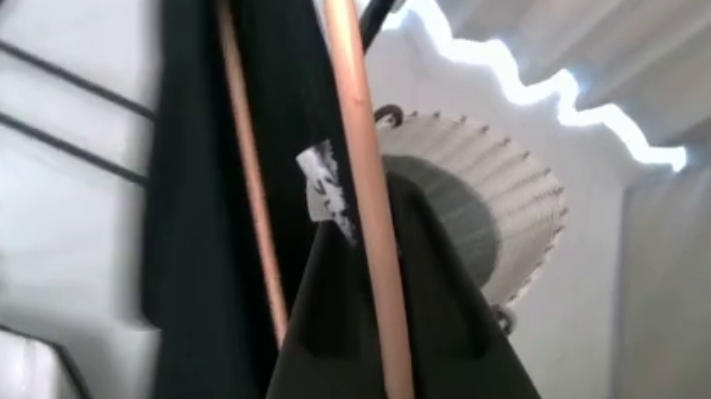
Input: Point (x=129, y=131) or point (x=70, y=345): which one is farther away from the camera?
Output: Point (x=129, y=131)
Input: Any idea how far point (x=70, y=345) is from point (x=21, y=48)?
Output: About 602 millimeters
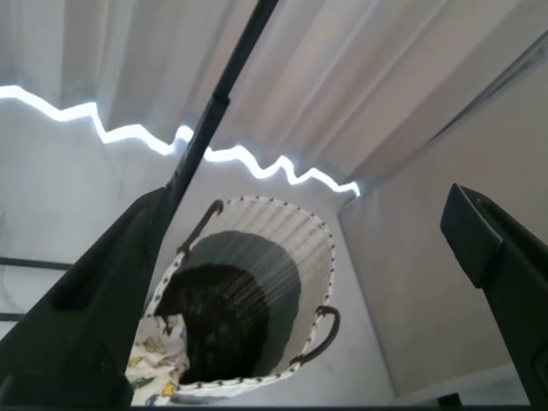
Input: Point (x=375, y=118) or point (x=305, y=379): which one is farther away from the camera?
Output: Point (x=375, y=118)
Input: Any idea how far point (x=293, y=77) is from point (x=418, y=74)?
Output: About 428 millimeters
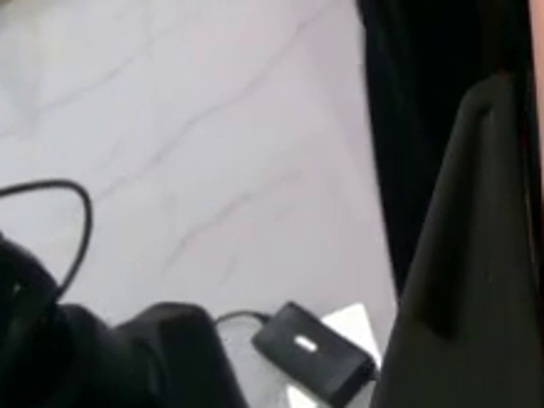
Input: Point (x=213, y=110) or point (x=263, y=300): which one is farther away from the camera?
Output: Point (x=213, y=110)
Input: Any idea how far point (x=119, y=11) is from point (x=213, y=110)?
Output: About 629 millimeters
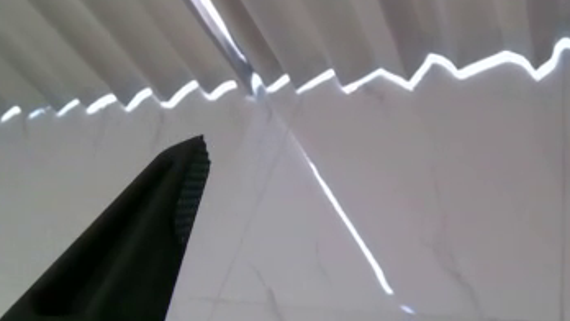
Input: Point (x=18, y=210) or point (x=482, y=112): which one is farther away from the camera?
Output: Point (x=18, y=210)
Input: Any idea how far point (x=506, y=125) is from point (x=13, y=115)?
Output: About 1838 millimeters
